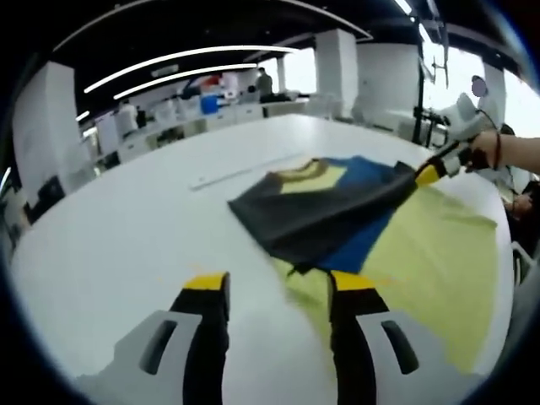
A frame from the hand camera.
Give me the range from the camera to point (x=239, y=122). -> 218.2 cm.
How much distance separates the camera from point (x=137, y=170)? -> 49.6 cm.
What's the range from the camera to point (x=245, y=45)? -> 367.3 cm.
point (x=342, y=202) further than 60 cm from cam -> No.
